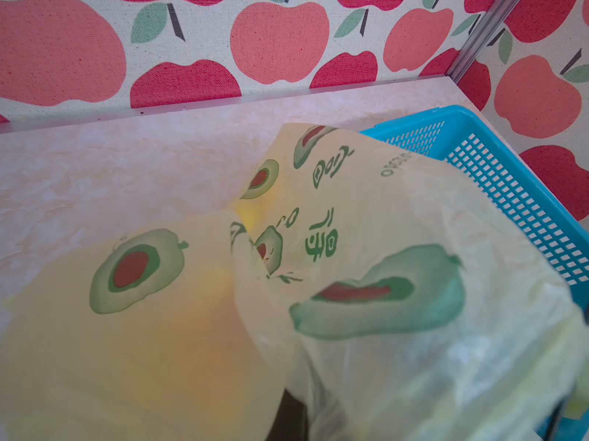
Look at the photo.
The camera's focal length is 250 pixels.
| 3D dist point (133, 78) to point (558, 164) | 874 mm |
| spatial distance point (493, 199) to point (51, 193) | 638 mm |
| point (51, 193) depth estimate | 327 mm |
| more distant: point (493, 199) or point (560, 83) | point (560, 83) |
| point (133, 78) distance from lens | 396 mm |
| point (558, 164) behind point (205, 147) (depth) | 131 mm |
| point (343, 49) z distance from camera | 495 mm |
